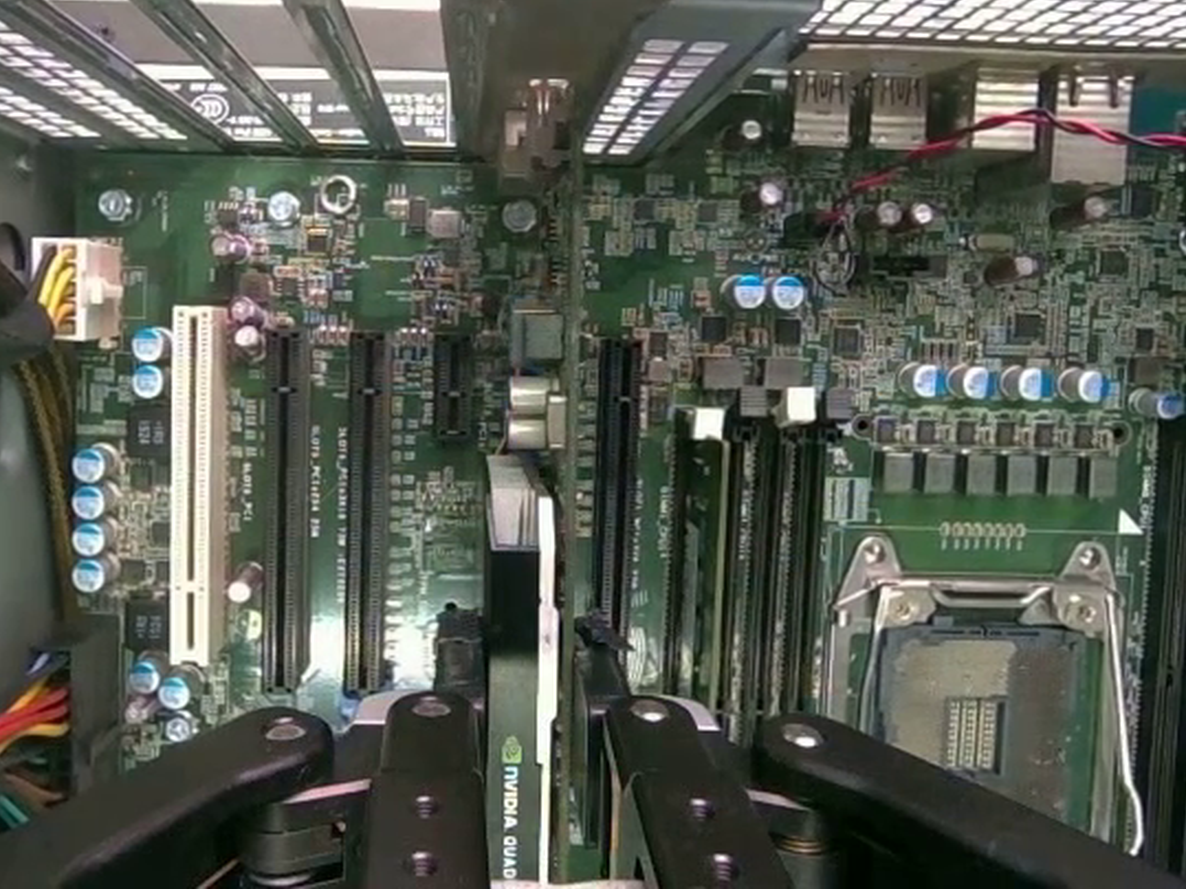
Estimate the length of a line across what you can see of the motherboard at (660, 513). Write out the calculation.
Physical size ≈ 27.2 cm
Opposite edges: (75, 517), (1156, 510)
Size in the image = √((1156 - 75)² + (517 - 510)²) = 1081 px
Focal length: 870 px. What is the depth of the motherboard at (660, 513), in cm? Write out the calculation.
Depth = focal length · physical size / size in the image = 870 · 27.2 / 1081 = 21.9 cm
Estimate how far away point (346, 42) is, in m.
0.132
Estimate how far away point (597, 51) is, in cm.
12.6
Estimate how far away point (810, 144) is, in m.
0.200
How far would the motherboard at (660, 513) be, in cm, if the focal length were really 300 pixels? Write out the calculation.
Depth = focal length · physical size / size in the image = 300 · 27.2 / 1081 = 7.5 cm
